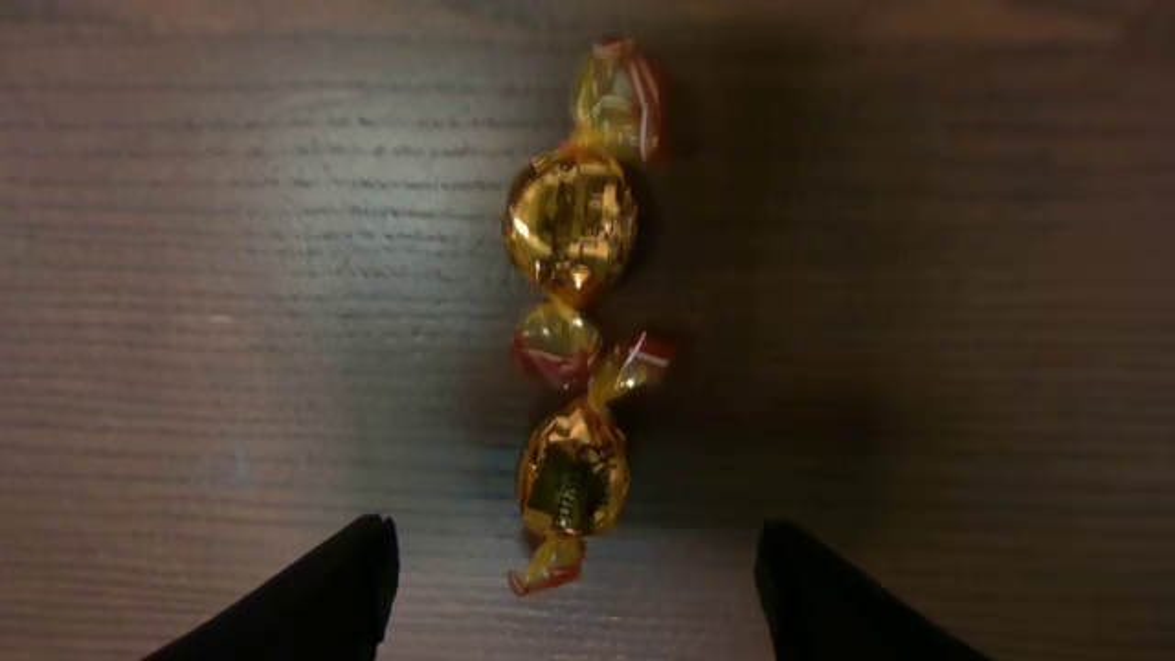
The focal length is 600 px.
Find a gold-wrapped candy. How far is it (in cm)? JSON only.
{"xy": [573, 465], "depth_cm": 11.1}
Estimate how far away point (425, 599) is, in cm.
13.2
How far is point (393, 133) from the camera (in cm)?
10.8
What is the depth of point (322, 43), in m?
0.105
